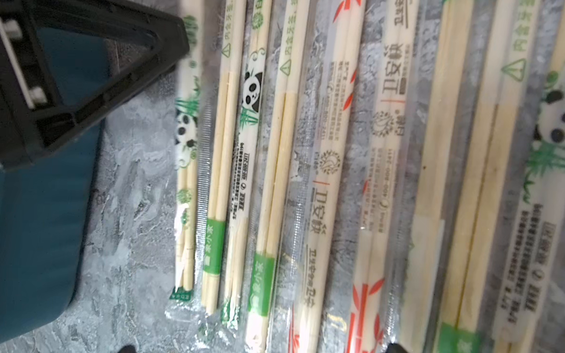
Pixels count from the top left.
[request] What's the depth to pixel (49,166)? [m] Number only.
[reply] 0.194
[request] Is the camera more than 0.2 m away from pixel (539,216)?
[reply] No.
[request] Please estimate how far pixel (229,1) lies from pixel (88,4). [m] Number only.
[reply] 0.070
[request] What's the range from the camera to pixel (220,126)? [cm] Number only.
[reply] 17.0
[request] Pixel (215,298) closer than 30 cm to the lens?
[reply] Yes.
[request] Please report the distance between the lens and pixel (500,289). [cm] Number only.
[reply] 11.2
